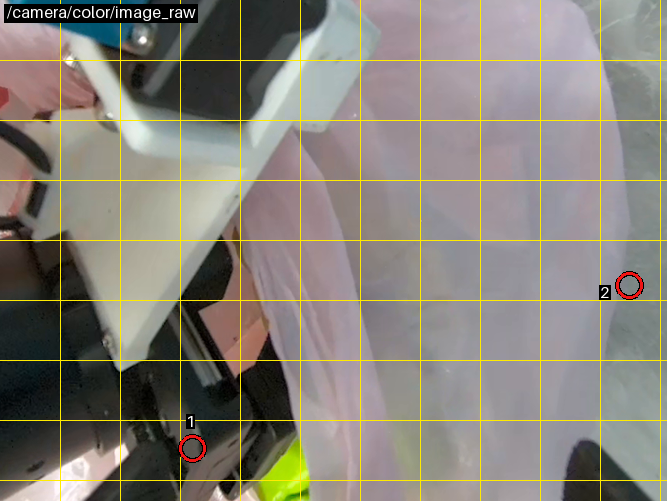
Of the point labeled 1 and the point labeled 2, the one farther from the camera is the point labeled 2.
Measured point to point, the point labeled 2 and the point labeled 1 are 174 millimetres apart.
